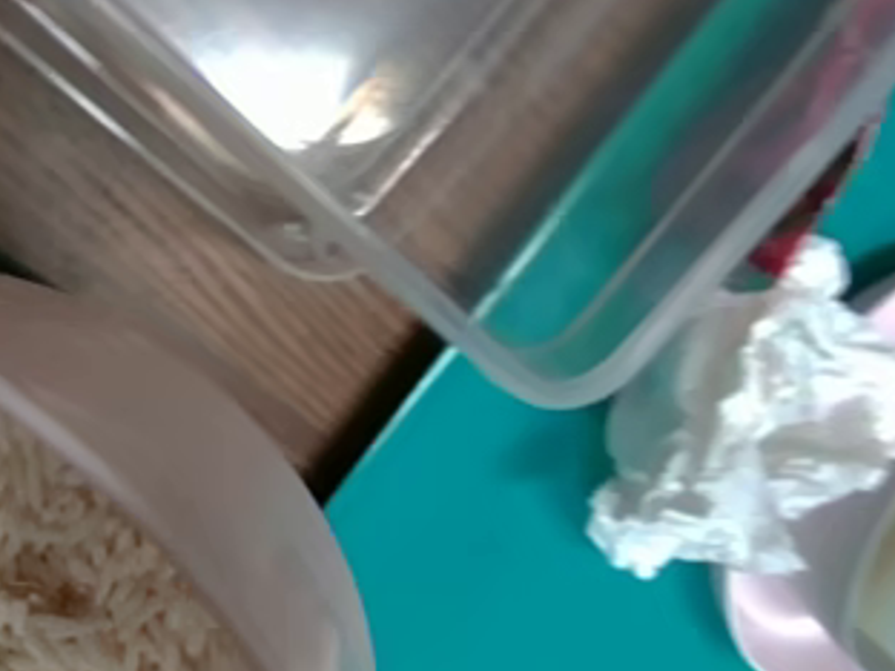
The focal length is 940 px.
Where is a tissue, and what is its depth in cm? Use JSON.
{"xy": [761, 425], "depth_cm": 25.3}
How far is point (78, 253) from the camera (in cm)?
21.8
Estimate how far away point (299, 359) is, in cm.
25.4
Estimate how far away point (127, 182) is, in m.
0.216
